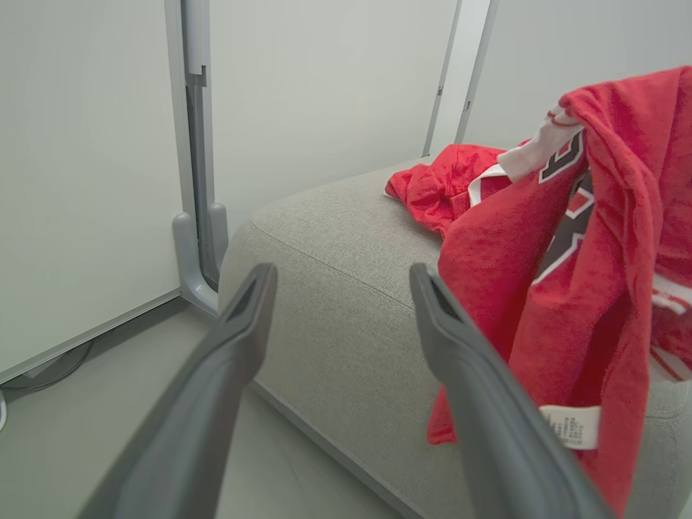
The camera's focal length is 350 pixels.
The camera depth at point (597, 398) is 18 cm.
Looking through the camera, point (132, 32) is about 49 cm away.
Point (49, 264) is farther from the camera than point (365, 251) by 13 cm.
In terms of distance to the camera, between point (373, 364) and point (473, 360) the larger belongs to point (373, 364).
Along the camera's viewing axis, point (269, 77) is 71 cm out.
Between point (365, 251) and point (132, 32), the distance is 47 cm.
